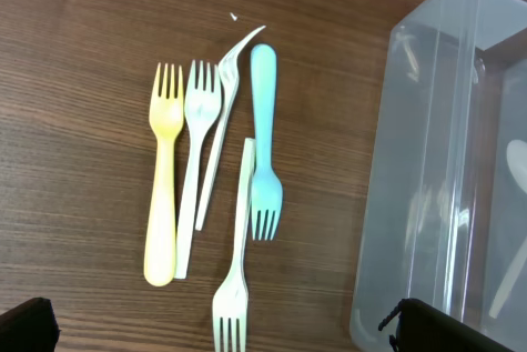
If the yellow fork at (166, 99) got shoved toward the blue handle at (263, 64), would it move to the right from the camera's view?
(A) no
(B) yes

(B)

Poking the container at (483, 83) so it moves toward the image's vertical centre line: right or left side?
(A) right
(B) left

(A)

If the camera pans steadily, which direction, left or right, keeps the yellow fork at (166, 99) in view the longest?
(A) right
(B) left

(B)

